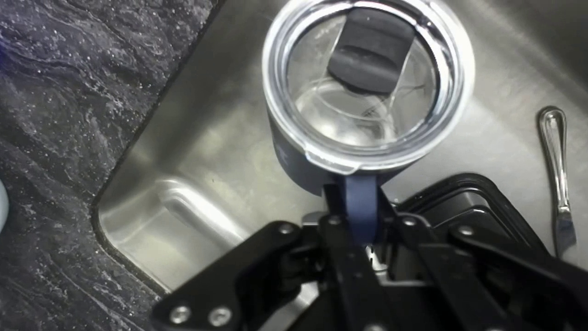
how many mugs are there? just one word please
one
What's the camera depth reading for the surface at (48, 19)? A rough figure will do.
11 in
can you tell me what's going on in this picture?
a black gripper is holding a dark blue mug with a clear lid over a metal sink, with some cutlery and a black tray-like item in it.
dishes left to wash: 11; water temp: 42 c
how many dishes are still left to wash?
11 dishes
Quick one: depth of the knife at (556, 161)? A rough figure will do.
13 in
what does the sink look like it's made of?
it looks like it's made of stainless steel.
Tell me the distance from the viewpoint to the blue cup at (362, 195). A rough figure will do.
6 in
